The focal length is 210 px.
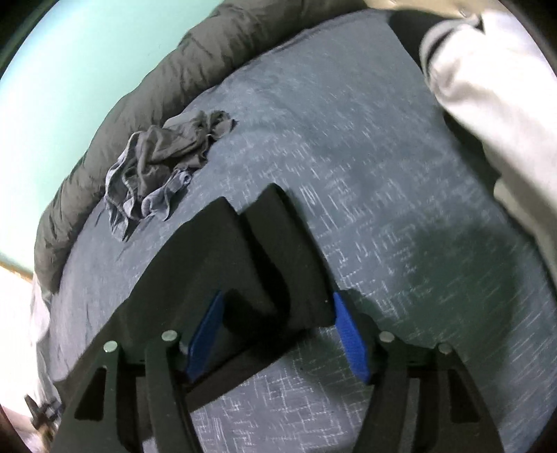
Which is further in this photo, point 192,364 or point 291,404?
point 291,404

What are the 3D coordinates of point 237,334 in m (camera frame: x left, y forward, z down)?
(0.026, 0.119, 0.067)

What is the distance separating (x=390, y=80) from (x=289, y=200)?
196 millimetres

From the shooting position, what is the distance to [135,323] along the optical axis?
152 mm

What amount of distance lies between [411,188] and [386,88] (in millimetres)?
143

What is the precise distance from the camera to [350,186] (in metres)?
0.150

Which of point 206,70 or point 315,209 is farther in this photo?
point 206,70

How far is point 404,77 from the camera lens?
0.173m

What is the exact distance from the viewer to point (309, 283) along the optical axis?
123 mm

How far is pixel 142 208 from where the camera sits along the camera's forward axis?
0.891 feet

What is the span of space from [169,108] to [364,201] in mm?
570

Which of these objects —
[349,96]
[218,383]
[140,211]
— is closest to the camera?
[218,383]

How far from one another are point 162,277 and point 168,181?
0.510 feet

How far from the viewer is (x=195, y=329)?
79mm

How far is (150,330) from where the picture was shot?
143 millimetres

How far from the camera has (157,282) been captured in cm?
16.3

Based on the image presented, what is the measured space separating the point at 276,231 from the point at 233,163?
13.0 cm

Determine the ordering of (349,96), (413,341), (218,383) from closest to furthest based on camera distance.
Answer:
1. (413,341)
2. (218,383)
3. (349,96)

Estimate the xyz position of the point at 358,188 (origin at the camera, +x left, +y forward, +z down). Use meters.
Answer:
(-0.058, 0.146, -0.028)

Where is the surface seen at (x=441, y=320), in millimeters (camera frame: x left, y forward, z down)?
(-90, 82, 50)

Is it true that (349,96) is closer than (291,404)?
No

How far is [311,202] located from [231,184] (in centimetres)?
10.1

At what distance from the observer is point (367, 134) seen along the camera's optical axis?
0.165 metres
